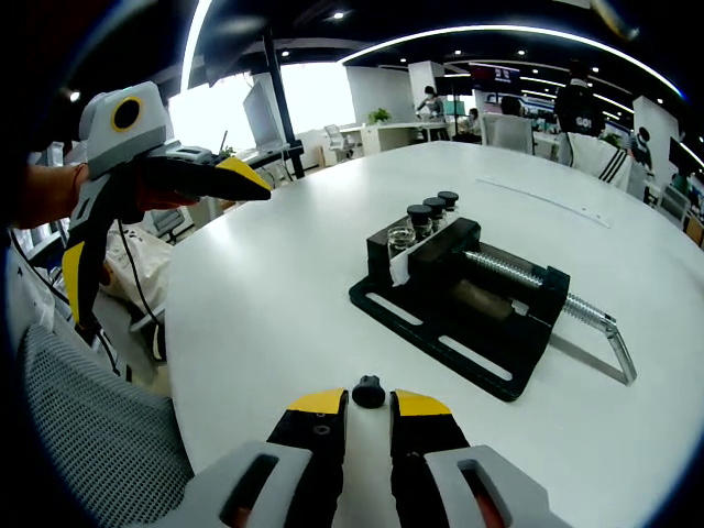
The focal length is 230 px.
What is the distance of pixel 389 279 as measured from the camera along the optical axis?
0.18 meters

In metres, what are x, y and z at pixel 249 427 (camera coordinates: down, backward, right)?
(0.095, -0.115, -0.073)

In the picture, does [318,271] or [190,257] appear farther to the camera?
[190,257]

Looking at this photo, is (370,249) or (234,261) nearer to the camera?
(370,249)

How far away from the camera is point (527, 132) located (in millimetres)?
1256

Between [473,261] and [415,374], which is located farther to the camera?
[473,261]

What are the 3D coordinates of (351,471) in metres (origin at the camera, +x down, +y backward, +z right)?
(0.100, -0.092, -0.006)

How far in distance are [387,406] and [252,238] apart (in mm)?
323

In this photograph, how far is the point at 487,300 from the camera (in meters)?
0.14

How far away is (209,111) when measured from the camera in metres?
2.65

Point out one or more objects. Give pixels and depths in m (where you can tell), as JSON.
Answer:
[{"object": "loose rubber stopper", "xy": [370, 391], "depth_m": 0.117}, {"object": "vise", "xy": [474, 298], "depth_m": 0.141}, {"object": "open-mouthed glass vial", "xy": [403, 235]}]

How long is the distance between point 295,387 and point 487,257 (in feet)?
0.53

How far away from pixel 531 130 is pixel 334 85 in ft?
14.52

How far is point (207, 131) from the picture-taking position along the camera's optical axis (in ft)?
9.26

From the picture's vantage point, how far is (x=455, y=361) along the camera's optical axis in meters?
0.13

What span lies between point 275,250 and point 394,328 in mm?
202

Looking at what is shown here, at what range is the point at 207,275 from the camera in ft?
0.90

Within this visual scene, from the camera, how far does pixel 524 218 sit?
10.53 inches
